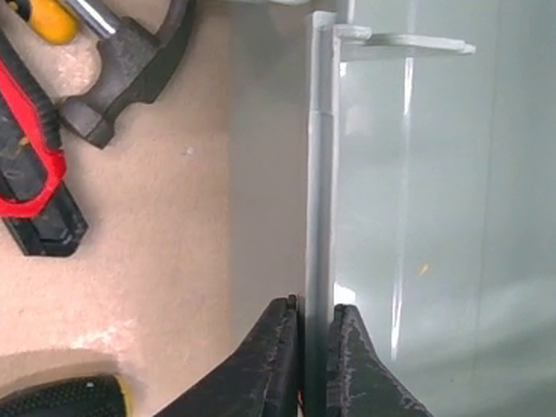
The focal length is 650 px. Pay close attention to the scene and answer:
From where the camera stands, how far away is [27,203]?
0.642 feet

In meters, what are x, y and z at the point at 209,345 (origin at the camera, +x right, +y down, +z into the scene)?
(-0.024, 0.050, 0.241)

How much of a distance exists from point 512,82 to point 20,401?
0.687 ft

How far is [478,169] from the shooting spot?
258mm

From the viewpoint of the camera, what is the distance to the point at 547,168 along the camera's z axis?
26.6cm

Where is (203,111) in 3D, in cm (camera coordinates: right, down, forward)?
(-2.5, -3.3, 22.7)

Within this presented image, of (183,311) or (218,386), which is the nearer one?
(218,386)

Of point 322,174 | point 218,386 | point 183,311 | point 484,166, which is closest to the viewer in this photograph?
point 218,386

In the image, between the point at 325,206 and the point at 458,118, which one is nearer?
the point at 325,206

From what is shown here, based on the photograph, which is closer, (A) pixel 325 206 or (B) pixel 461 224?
(A) pixel 325 206

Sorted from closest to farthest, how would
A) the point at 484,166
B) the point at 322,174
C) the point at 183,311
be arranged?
1. the point at 322,174
2. the point at 183,311
3. the point at 484,166

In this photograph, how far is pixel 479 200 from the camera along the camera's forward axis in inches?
10.25

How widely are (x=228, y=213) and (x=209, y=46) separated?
5.8cm

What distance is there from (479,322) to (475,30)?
0.12 m

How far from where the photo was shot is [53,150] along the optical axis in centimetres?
19.8

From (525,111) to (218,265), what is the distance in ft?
0.45

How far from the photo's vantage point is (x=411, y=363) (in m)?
0.27

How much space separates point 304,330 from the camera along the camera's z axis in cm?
13.1

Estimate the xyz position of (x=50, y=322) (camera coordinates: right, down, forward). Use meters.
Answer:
(-0.073, 0.037, 0.220)

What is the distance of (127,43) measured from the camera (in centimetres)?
20.1

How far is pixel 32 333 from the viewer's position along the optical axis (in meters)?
0.22

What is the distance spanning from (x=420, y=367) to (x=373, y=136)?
0.10m

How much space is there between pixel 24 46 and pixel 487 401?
22.5cm
